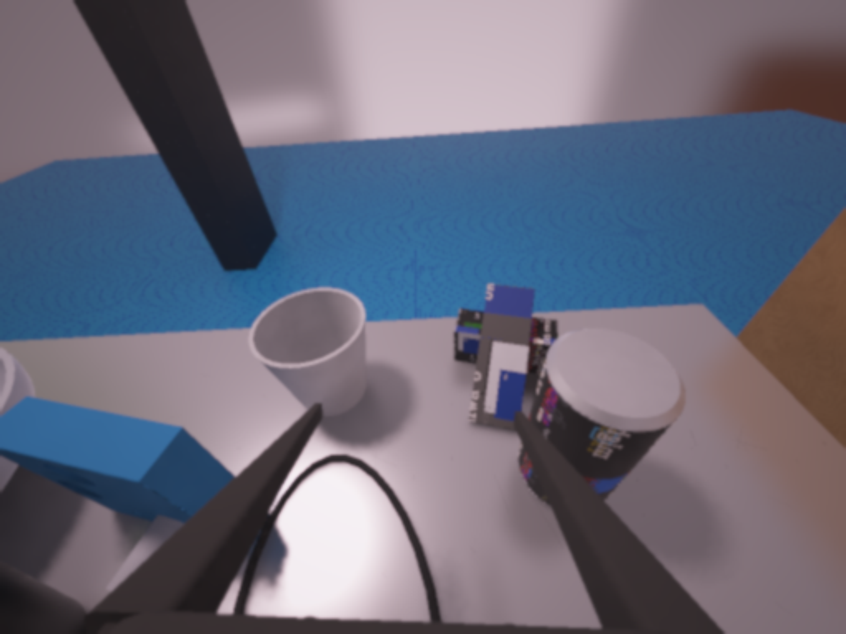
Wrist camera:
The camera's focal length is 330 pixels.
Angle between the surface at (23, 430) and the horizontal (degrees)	0 degrees
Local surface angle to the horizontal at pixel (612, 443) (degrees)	90 degrees
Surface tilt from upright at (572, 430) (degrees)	0 degrees
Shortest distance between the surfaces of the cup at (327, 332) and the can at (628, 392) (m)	0.131 meters
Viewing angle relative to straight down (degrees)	47 degrees
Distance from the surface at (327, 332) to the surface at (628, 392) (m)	0.250 meters
